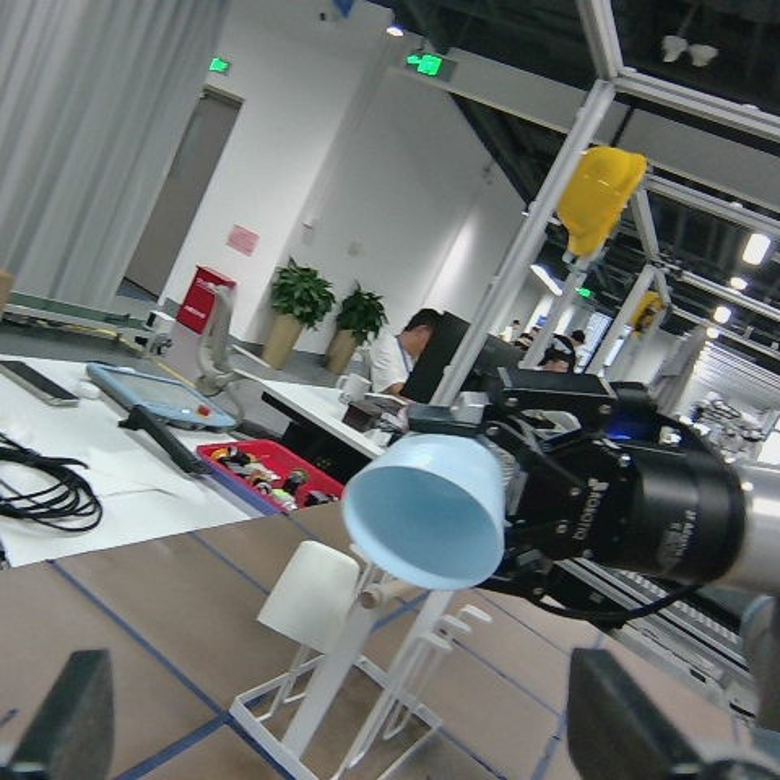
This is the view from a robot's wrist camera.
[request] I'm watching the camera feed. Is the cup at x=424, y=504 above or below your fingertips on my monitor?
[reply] The cup at x=424, y=504 appears above the fingertips in the shot.
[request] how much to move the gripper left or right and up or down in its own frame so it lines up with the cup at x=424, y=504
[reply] It's 2.5 in right and 1.4 in down.
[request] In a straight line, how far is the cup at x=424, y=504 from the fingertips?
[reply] I'd put it at 10.9 in.
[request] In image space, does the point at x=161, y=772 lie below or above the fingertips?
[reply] In the picture, the point at x=161, y=772 is below the fingertips.
